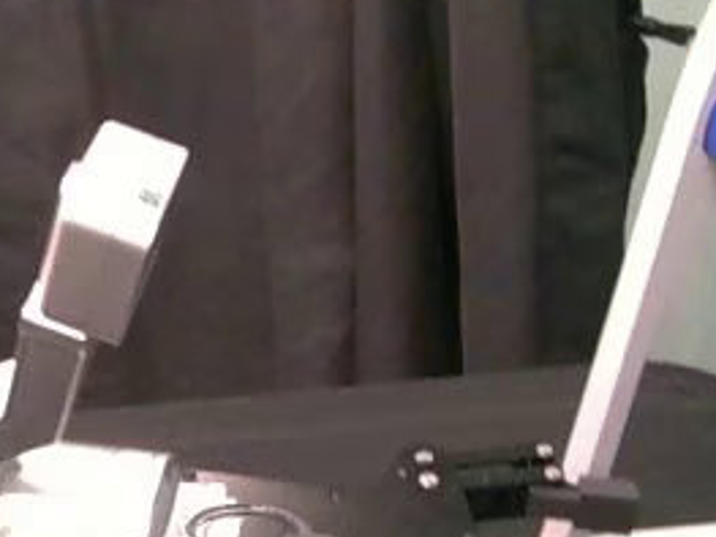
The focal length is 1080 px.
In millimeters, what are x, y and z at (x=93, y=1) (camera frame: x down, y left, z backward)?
(-289, 285, -1118)

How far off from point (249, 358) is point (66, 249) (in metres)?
1.010

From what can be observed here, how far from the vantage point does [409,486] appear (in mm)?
361

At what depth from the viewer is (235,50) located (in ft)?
3.751

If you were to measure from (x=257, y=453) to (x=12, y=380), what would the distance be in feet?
1.192

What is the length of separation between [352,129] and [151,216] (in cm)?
86.6

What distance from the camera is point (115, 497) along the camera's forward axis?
1.097 ft

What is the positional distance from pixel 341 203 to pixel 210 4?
0.255 meters

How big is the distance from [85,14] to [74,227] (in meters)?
0.940

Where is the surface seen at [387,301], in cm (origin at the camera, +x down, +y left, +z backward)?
(3.0, -2.5, -104.2)

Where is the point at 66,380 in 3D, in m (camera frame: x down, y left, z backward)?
(0.031, 0.080, -0.288)

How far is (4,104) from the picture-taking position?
114.6cm

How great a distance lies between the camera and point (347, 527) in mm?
344

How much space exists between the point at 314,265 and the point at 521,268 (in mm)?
337

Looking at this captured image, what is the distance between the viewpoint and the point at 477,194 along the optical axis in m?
0.886

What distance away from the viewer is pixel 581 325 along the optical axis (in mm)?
905

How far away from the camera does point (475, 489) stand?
369 millimetres

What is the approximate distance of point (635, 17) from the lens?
1077 millimetres
